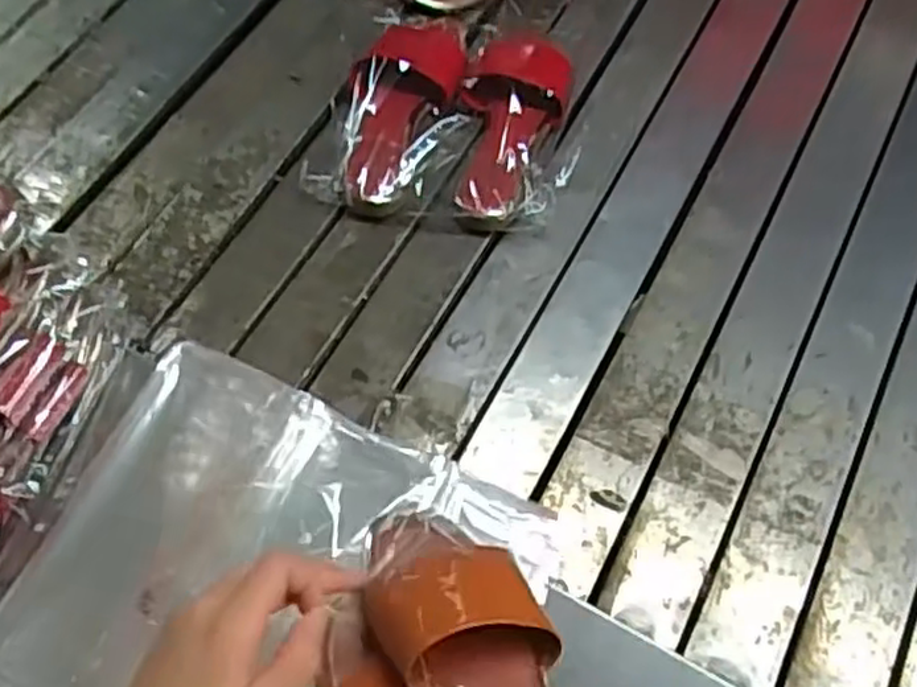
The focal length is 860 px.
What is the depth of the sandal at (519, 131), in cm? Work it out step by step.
Opposite edges: (527, 33), (488, 229)
Actual size: about 17.9 cm
Apparent size = sqrt((527 - 488)^2 + (229 - 33)^2) = 200 px
Distance = focal length * actual size / apparent size = 860 * 17.9 / 200 = 77.0 cm
